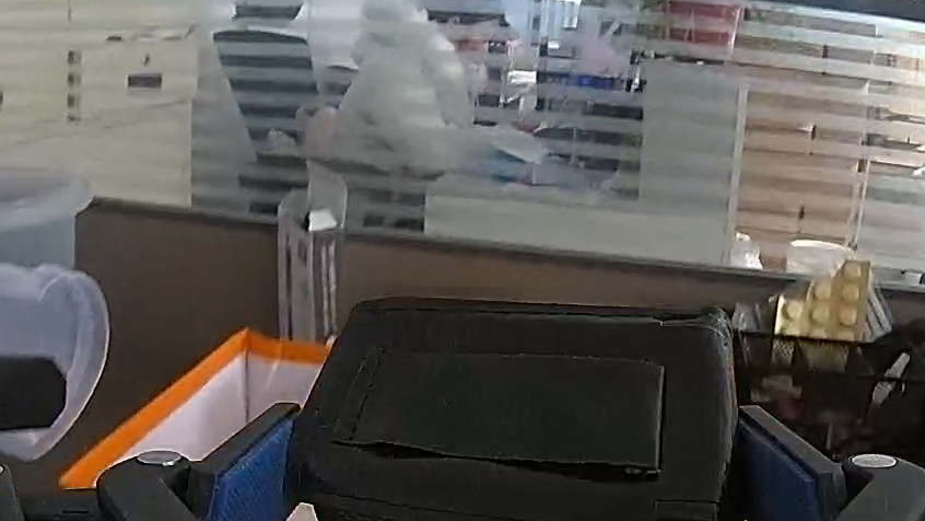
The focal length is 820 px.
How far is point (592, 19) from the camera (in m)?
0.57
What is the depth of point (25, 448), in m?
0.16
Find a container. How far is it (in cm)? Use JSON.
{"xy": [10, 216], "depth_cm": 46.5}
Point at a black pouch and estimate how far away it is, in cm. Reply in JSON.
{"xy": [520, 438], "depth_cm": 12.2}
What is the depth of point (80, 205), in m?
0.53
